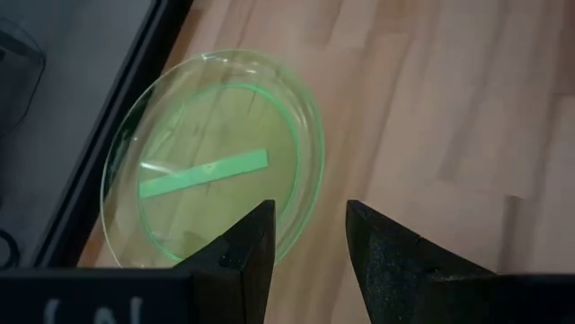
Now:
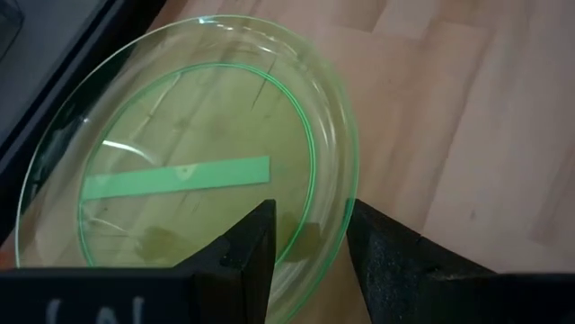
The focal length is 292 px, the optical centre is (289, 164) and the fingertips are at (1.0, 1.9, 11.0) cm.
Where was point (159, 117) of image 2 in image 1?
[183, 131]
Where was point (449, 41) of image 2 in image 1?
[380, 51]
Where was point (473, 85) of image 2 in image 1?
[397, 83]
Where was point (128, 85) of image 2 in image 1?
[158, 113]
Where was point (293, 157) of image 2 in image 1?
[282, 146]
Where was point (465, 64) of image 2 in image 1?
[392, 68]
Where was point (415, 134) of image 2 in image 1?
[360, 126]
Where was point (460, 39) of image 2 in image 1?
[388, 48]
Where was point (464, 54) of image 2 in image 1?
[391, 60]
